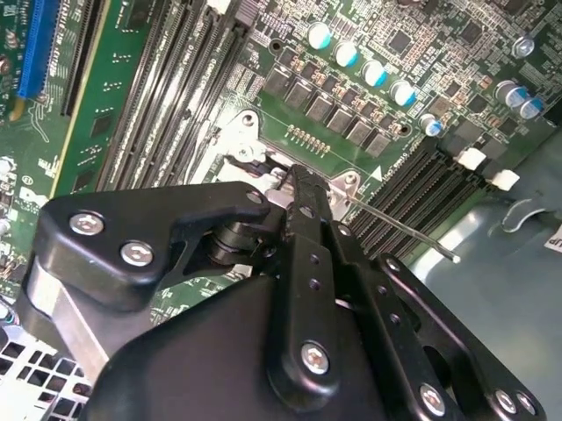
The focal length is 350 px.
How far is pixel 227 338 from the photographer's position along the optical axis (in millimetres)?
65

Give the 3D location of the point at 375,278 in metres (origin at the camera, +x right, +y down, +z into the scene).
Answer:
(0.027, 0.020, 0.098)

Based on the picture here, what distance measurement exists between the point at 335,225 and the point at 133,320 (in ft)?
0.27

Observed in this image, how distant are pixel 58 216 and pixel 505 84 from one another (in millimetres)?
162

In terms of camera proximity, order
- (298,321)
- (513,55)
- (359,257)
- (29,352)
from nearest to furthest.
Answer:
(298,321) < (359,257) < (513,55) < (29,352)

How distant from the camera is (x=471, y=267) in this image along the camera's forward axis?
6.56 inches

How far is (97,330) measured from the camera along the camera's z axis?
0.202 ft

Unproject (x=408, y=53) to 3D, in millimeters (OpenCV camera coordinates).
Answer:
(51, -61, 137)

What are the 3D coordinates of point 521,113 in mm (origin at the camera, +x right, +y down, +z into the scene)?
(98, -39, 140)

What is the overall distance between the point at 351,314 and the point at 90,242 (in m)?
0.06

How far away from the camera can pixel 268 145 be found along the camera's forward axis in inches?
6.25

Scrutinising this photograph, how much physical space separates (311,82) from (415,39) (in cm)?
4.3

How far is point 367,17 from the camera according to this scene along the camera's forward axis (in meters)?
0.13

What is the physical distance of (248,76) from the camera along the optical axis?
144mm

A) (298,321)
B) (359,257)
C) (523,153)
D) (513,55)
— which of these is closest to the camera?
(298,321)

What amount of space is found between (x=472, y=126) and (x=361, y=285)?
96mm

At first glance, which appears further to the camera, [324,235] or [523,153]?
[523,153]

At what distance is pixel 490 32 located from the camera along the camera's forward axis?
0.431ft

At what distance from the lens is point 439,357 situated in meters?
0.10

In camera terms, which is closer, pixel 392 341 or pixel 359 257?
pixel 392 341

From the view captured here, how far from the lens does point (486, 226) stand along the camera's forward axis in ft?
0.56

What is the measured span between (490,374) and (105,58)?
0.15 m
